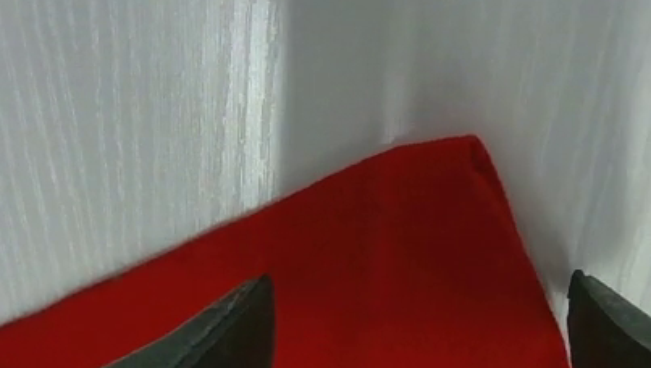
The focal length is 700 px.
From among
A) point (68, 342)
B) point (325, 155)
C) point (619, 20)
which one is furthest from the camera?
point (68, 342)

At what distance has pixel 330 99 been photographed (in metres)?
0.137

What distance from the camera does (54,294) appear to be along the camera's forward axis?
0.170 m

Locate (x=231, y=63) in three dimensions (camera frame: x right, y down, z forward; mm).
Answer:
(-17, -23, 138)

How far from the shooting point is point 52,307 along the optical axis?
0.566 ft

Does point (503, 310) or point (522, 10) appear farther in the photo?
point (503, 310)

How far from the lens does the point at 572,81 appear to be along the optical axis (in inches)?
4.94

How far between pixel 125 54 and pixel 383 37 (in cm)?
5.0

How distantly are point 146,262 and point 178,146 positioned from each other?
3.0cm

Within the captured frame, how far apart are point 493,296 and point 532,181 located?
2.8 centimetres

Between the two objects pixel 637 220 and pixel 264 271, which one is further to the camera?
pixel 264 271

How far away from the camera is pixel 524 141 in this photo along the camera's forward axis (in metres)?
0.132

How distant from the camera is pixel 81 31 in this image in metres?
0.141

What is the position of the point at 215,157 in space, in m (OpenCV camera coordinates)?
(-0.022, -0.005, 0.147)

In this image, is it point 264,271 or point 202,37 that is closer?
point 202,37

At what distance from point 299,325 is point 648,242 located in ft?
0.258

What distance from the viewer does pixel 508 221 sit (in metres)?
0.140

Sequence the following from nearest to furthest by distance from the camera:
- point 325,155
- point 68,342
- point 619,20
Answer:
point 619,20, point 325,155, point 68,342

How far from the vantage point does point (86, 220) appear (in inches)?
6.28

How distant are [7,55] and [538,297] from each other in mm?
117

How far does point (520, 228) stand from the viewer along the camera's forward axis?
14.1cm

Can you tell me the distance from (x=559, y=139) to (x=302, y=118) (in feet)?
0.164

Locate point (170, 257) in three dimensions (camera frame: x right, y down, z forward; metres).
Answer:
(-0.033, 0.016, 0.160)
